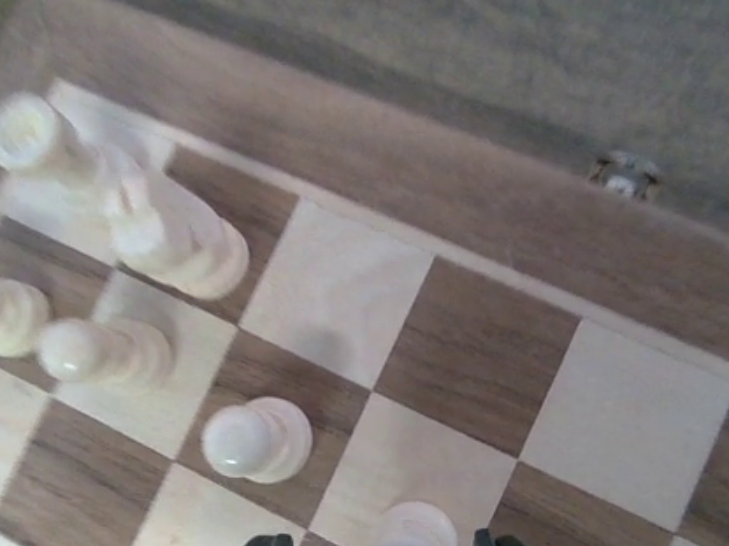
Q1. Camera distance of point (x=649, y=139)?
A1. 16.1cm

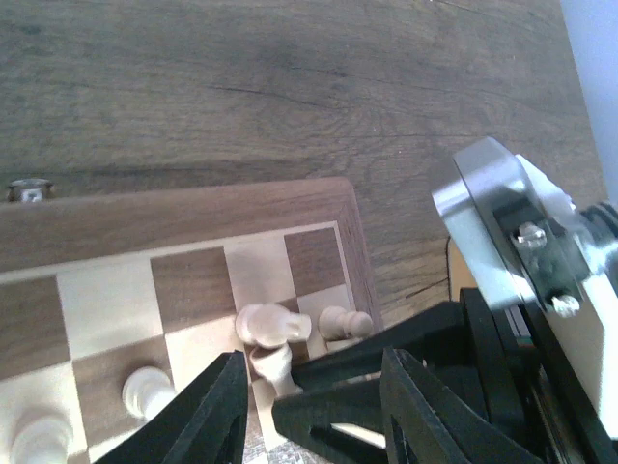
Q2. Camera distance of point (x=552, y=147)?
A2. 42.7cm

